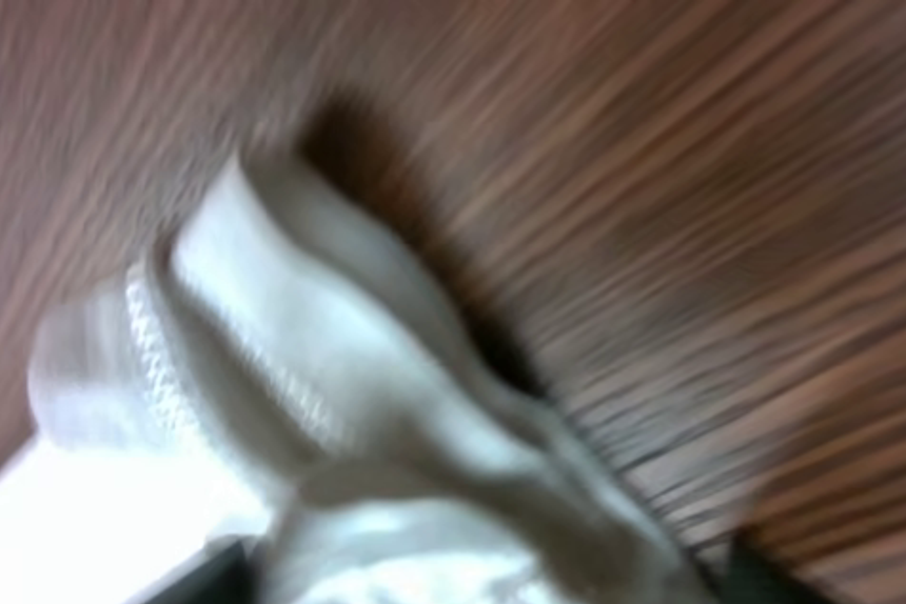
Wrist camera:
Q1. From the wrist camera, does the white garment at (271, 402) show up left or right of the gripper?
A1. left

